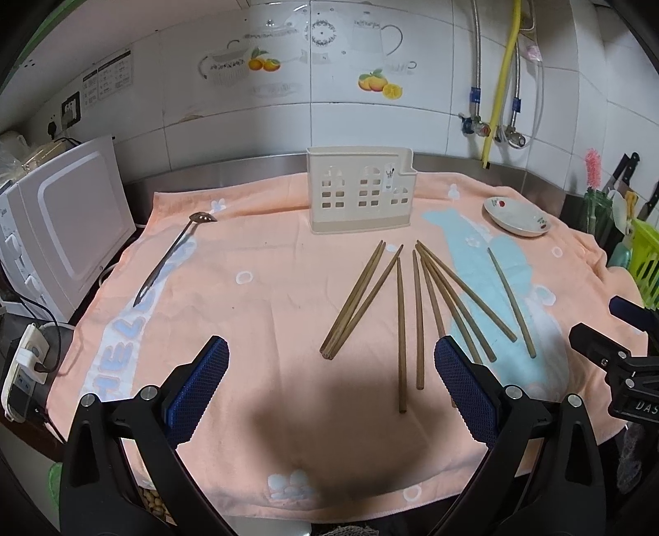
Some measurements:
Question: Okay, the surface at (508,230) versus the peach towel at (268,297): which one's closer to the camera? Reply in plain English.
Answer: The peach towel at (268,297), by the look of it.

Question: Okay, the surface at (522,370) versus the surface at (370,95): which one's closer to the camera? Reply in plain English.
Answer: The surface at (522,370), by the look of it.

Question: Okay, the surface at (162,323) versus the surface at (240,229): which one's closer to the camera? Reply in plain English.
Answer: The surface at (162,323), by the look of it.

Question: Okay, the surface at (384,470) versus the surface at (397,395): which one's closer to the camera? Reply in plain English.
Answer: The surface at (384,470), by the look of it.

